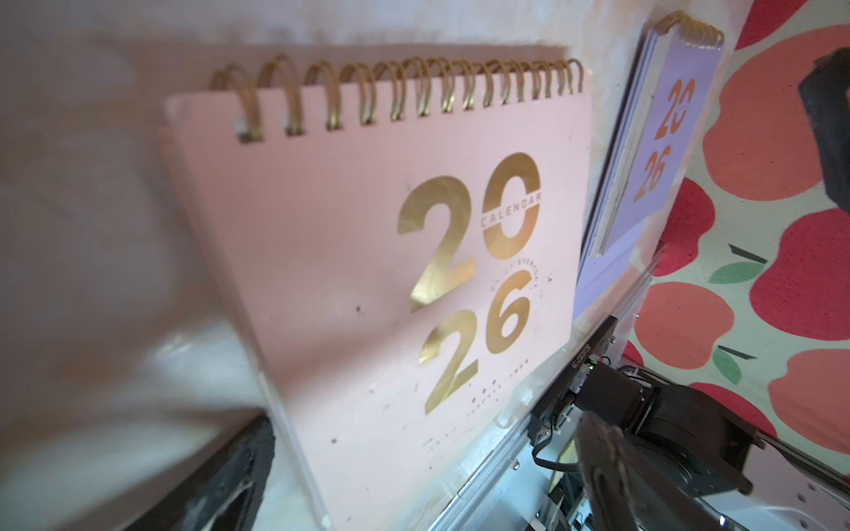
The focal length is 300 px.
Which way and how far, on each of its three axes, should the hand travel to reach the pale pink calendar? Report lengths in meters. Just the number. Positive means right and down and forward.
(-0.008, -0.060, 0.010)
